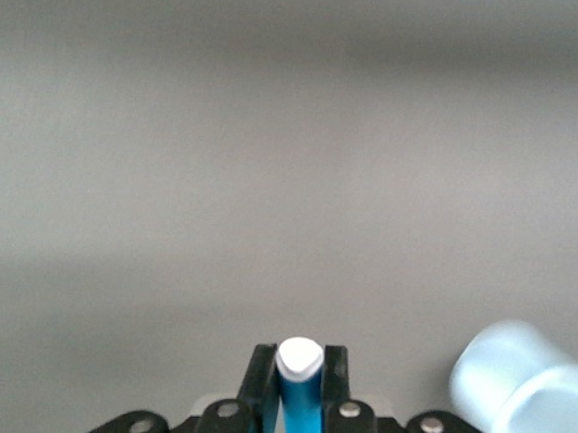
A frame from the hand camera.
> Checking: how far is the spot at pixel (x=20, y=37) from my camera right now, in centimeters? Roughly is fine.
38
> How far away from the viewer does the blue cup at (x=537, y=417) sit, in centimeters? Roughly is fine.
39
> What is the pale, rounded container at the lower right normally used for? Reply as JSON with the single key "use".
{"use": "holding drinks"}
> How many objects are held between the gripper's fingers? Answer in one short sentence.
There is one object held between the fingers.
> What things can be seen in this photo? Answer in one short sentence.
A black gripper holding a blue object with a white top, and a pale blue cup on a plain grey surface.
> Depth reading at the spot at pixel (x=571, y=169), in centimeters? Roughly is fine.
41
